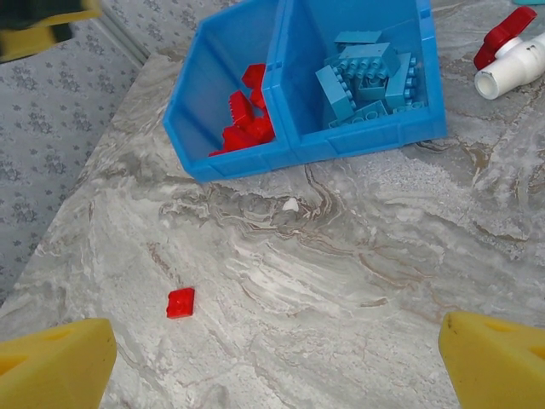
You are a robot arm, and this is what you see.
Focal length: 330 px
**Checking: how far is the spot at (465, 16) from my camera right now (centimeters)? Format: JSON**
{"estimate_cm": 40.9}

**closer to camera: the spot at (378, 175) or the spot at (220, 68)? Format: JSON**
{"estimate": "spot at (378, 175)"}

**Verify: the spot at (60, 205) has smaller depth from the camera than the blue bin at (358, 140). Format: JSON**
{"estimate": false}

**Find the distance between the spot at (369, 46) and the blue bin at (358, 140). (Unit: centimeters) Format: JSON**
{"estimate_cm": 11.5}

